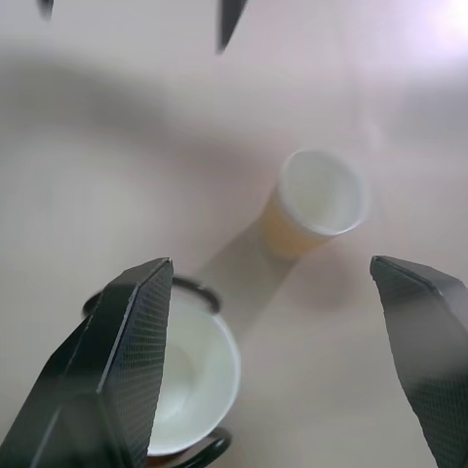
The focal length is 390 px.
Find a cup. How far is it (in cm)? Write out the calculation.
Position in the image: (317, 202)
Edges: (293, 257), (339, 159)
Size in the image = √((339 − 293)² + (257 − 159)²) = 108 px
Physical size ≈ 9.0 cm
Distance from the camera = focal length × physical size / size in the image = 390 × 9.0 / 108 = 32.5 cm
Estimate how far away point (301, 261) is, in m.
0.35
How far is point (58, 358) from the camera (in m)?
0.06
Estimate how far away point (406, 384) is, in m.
0.09
